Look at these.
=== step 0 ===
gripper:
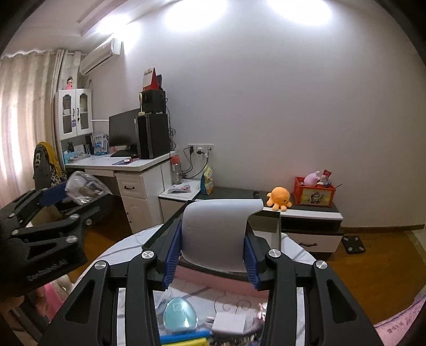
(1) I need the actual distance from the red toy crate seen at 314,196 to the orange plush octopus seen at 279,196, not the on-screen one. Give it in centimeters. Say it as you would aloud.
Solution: Thirty centimetres
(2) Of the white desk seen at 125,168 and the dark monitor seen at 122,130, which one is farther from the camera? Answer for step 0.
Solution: The dark monitor
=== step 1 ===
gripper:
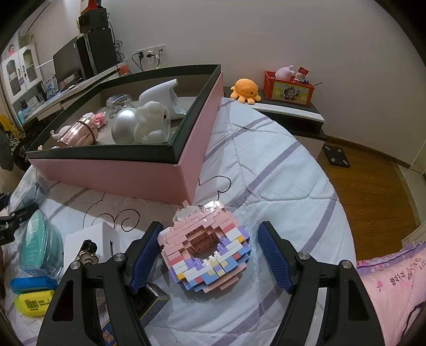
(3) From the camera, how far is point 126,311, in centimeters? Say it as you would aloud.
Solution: Four centimetres
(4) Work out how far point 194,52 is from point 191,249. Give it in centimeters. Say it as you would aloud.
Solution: One hundred twenty-seven centimetres
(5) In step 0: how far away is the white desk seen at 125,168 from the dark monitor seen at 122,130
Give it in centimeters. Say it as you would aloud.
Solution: Sixty-two centimetres
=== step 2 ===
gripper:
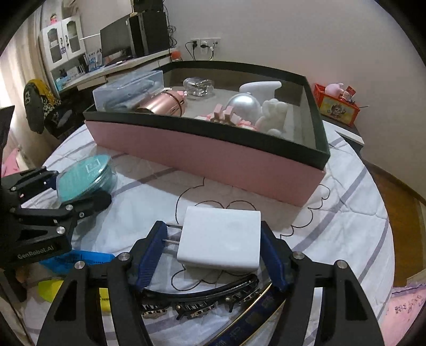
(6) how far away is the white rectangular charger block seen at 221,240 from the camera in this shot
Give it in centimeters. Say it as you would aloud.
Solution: Nine centimetres
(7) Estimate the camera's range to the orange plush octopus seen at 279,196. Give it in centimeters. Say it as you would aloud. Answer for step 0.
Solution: One hundred eight centimetres
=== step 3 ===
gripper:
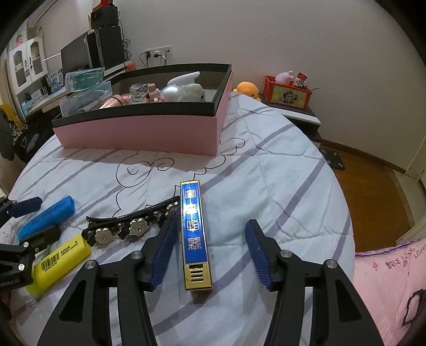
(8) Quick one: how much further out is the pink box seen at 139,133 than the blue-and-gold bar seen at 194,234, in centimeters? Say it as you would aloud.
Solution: Six centimetres
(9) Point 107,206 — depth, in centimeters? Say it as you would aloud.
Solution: Thirteen centimetres
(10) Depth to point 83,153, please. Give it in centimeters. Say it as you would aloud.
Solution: Nineteen centimetres
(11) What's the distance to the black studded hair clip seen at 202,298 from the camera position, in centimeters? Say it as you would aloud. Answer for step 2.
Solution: Eight centimetres
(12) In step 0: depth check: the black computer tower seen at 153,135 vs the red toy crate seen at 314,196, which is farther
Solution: The black computer tower
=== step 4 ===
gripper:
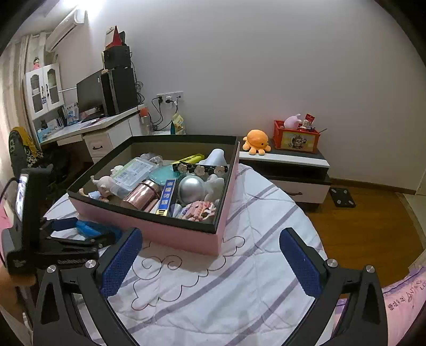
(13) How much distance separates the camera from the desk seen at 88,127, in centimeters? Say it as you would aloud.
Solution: Ninety centimetres
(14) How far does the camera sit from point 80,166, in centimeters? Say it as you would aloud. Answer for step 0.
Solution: One hundred thirty-five centimetres
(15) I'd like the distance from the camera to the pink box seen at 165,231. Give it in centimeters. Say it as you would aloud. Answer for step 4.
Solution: Eighteen centimetres
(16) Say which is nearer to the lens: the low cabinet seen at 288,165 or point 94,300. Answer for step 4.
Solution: Point 94,300
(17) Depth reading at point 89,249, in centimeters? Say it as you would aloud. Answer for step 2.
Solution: Eleven centimetres
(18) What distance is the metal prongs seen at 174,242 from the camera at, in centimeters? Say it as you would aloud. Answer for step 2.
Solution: Eleven centimetres
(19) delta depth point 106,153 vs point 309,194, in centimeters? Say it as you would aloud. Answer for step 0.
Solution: Seventy-three centimetres
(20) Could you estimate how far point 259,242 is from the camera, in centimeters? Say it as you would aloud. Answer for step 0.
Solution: Eight centimetres
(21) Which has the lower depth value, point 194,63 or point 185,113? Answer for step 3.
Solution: Point 185,113
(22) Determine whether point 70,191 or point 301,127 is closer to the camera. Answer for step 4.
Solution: Point 70,191
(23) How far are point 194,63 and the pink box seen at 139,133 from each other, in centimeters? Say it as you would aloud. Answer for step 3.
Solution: Twenty-four centimetres
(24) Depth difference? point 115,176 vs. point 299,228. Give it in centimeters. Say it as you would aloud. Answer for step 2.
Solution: Four centimetres
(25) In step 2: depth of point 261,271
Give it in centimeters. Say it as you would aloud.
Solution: Ten centimetres
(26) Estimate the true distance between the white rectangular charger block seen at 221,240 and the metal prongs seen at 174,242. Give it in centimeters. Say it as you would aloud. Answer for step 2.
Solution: Four centimetres
